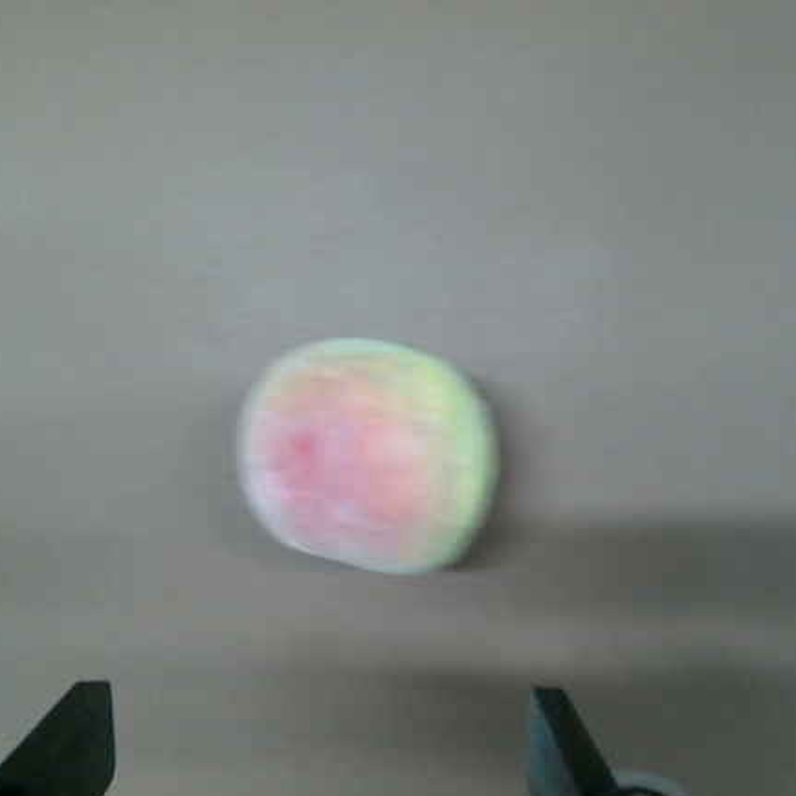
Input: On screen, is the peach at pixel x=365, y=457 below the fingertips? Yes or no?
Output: no
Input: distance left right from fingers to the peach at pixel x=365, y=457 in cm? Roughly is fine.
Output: right: 1 centimeter
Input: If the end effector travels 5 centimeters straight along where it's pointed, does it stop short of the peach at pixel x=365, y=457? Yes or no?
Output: no
